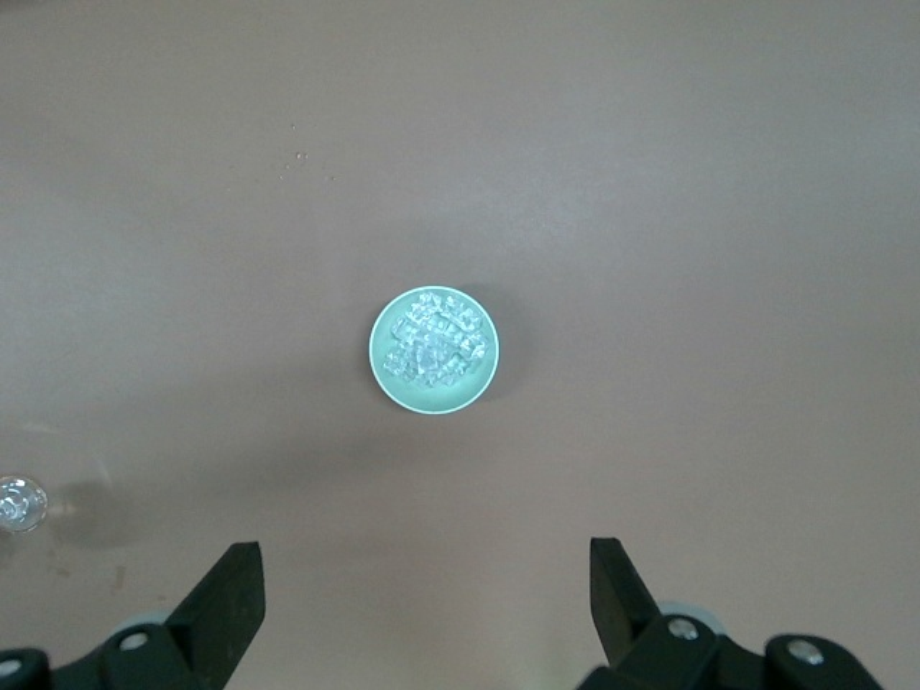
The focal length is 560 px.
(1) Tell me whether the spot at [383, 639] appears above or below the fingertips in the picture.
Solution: below
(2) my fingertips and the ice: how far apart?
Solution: roughly 43.8 cm
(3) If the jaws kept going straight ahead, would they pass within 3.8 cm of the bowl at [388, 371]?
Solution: nope
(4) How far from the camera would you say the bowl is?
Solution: roughly 59.3 cm
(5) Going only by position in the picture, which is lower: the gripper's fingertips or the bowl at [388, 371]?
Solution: the gripper's fingertips
